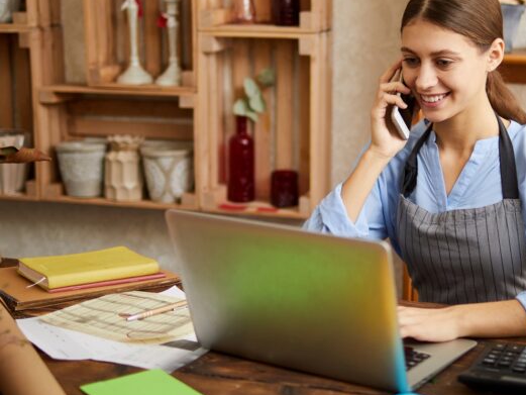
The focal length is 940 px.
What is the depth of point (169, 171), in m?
3.46
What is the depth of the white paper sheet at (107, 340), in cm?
153.2
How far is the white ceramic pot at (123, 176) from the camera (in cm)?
351.4
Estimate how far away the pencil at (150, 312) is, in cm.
172.4
